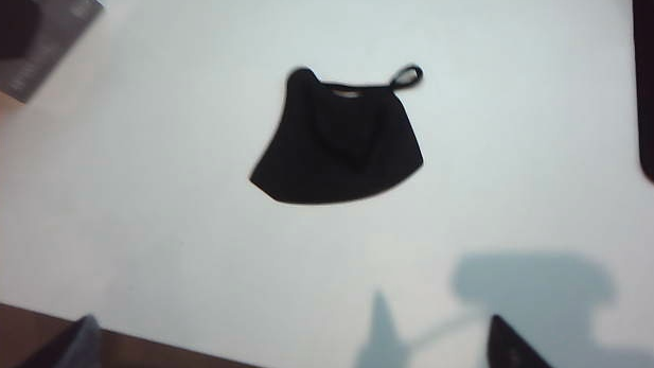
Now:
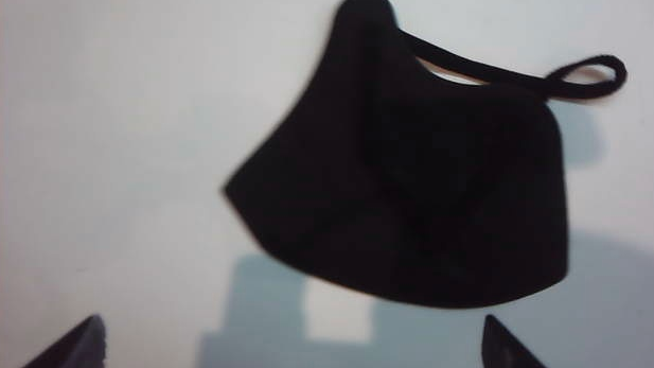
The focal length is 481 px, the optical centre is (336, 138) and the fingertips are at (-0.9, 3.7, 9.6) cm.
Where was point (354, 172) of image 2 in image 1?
[313, 149]
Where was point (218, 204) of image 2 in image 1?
[250, 187]
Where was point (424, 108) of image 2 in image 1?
[338, 111]
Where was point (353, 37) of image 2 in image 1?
[298, 89]
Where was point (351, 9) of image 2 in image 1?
[294, 78]
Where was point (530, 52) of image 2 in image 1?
[379, 74]
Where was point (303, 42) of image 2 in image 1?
[274, 100]
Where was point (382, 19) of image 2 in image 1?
[310, 78]
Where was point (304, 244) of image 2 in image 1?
[296, 190]
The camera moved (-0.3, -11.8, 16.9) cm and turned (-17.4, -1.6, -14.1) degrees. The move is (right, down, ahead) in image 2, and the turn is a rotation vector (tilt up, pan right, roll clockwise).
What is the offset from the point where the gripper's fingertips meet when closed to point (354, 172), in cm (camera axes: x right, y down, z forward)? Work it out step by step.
Match in image 1: (313, 149)
Lens distortion: small
Without the rotation = (313, 149) rotated by (17.4, 1.6, 14.1) degrees = (342, -4)
Disparity in y = -4 - 172 = -176 px
Pixels from centre = -4 - 138 = -142 px
Depth = (focal length * move down - pixels from centre * move ahead) / disparity = (481 * (-11.8) - (-142) * 16.9) / (-176) = (-5675.8 - (-2399.8)) / (-176) = -3276 / (-176) = 18.6 cm
Right of the camera = (x - centre x) * depth / focal length = (354 - 336) * 18.6 / 481 = 0.7 cm
Down from the camera = (y - centre y) * depth / focal length = (172 - 138) * 18.6 / 481 = 1.3 cm
From the fingertips = (right, down, depth) - fingertips = (0.7, 1.3, 18.6) - (-0.9, 3.7, 9.6) = (1.6, -2.4, 9.0) cm
Between the fingers? no
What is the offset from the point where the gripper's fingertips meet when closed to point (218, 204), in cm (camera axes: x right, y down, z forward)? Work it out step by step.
Match in image 1: (250, 187)
Lens distortion: small
Without the rotation = (250, 187) rotated by (17.4, 1.6, 14.1) degrees = (271, 20)
Disparity in y = 20 - 204 = -184 px
Pixels from centre = 20 - 138 = -118 px
Depth = (focal length * move down - pixels from centre * move ahead) / disparity = (481 * (-11.8) - (-118) * 16.9) / (-184) = (-5675.8 - (-1994.2)) / (-184) = -3681.6 / (-184) = 20.0 cm
Right of the camera = (x - centre x) * depth / focal length = (218 - 336) * 20.0 / 481 = -4.9 cm
Down from the camera = (y - centre y) * depth / focal length = (204 - 138) * 20.0 / 481 = 2.7 cm
From the fingertips = (right, down, depth) - fingertips = (-4.9, 2.7, 20.0) - (-0.9, 3.7, 9.6) = (-4.0, -1.0, 10.4) cm
Between the fingers? no
